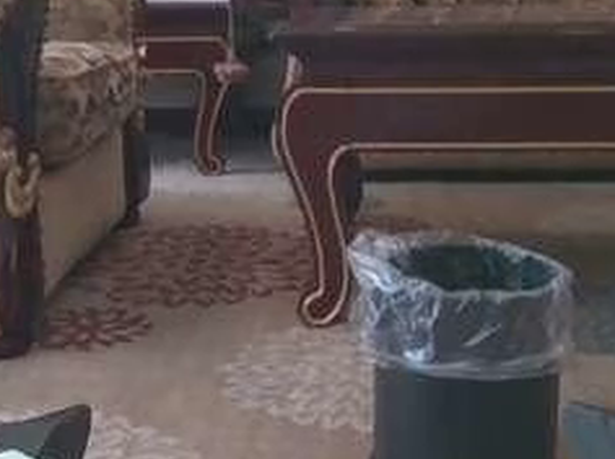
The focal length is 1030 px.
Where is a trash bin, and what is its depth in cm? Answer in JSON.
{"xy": [465, 317], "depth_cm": 105.5}
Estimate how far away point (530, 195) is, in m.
2.64
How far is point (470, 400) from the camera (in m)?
1.06
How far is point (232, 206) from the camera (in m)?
2.58
